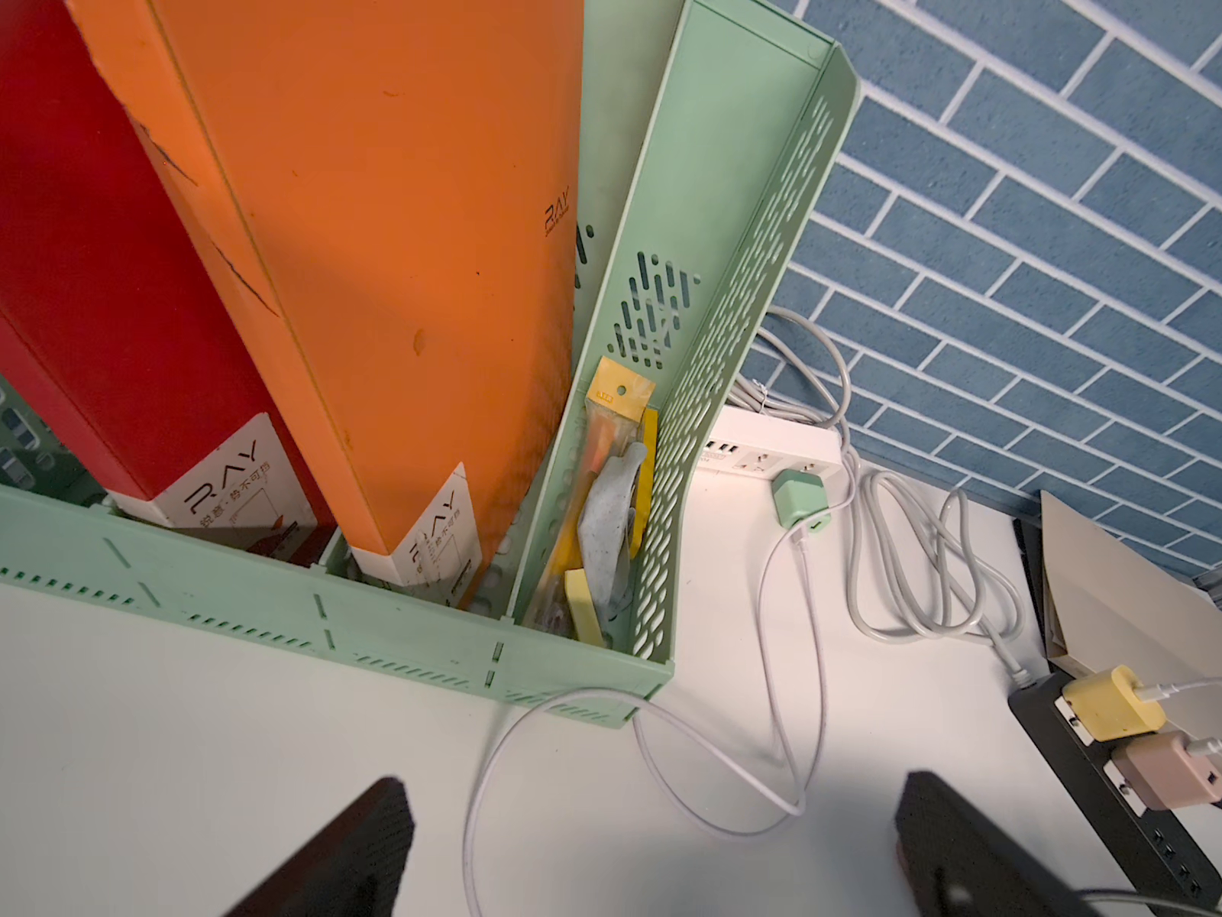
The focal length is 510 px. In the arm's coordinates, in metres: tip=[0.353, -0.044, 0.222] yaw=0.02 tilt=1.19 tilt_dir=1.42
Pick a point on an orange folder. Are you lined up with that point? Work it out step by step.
Orange folder: at (363, 138)
Spot straight below the gripper: (494, 880)
Error right in the picture ≈ -0.098 m
Error up in the picture ≈ 0.151 m
Picture right, in the arm's axes = (cos(yaw), sin(yaw)) = (cos(0.02), sin(0.02)) = (1.000, 0.020)
Picture up, in the arm's axes = (-sin(yaw), cos(yaw)) = (-0.020, 1.000)
Move = error right × picture right + error up × picture up = -0.098 × (1.000, 0.020) + 0.151 × (-0.020, 1.000) = (-0.101, 0.149) m
Goal = tip + move = (0.353, -0.044) + (-0.101, 0.149) = (0.252, 0.105) m
Length of the move = √((-0.101)² + 0.149²) = 0.180 m
Lined up (within 0.02 m)? 0.180 ≥ 0.02, so no
